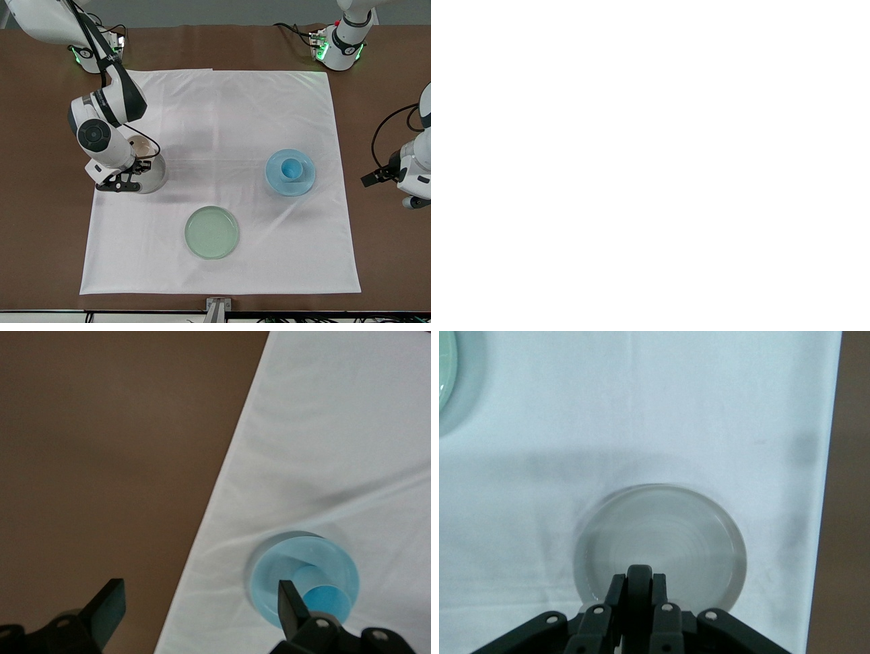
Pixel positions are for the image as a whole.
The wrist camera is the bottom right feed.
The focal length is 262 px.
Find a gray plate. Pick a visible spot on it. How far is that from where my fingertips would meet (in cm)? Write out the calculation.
Where the fingertips would meet: pixel (639, 588), depth ≈ 16.4 cm
Gray plate: pixel (661, 536), depth ≈ 27.9 cm
Ahead = object depth − fingertip depth = 27.9 − 16.4 = 11.5 cm
Right of the fingertips ≈ 1.7 cm
Down from the fingertips ≈ -1.4 cm
Total distance = √(ahead² + right² + down²) = √(11.5² + 1.7² + (-1.4)²) = 11.7 cm
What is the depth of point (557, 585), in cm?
29.3
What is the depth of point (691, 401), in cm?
25.4
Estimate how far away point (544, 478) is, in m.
0.267
